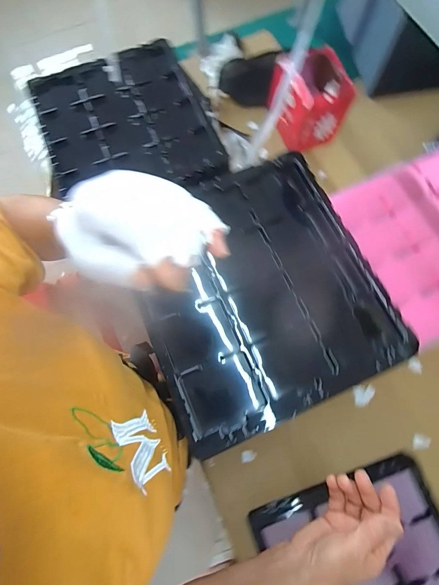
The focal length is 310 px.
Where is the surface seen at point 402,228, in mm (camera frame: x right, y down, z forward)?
(341, -118, 571)

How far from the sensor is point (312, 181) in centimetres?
49.4

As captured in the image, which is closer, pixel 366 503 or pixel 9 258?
pixel 9 258

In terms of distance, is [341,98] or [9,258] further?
[341,98]

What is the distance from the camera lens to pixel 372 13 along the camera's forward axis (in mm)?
909

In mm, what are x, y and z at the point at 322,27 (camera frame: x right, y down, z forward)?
(327, -844, 975)

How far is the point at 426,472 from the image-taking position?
1.999 feet

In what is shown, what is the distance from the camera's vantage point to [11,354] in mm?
233

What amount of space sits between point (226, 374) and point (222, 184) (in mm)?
304

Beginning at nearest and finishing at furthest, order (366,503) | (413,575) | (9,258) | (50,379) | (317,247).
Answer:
(50,379) → (9,258) → (366,503) → (317,247) → (413,575)

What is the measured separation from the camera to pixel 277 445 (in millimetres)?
600

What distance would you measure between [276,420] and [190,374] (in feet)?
0.41

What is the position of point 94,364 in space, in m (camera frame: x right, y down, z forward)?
(-0.122, 0.070, 0.301)

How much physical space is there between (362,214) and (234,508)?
590 millimetres

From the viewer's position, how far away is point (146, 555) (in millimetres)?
244

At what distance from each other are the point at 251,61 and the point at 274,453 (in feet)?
3.23

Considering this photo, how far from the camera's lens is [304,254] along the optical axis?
467mm

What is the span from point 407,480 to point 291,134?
779 millimetres

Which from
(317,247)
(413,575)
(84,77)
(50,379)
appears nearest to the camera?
(50,379)

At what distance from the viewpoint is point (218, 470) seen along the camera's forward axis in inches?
22.94

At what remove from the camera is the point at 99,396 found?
0.28 m

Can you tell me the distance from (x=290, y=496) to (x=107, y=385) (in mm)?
450

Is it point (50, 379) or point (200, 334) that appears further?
point (200, 334)
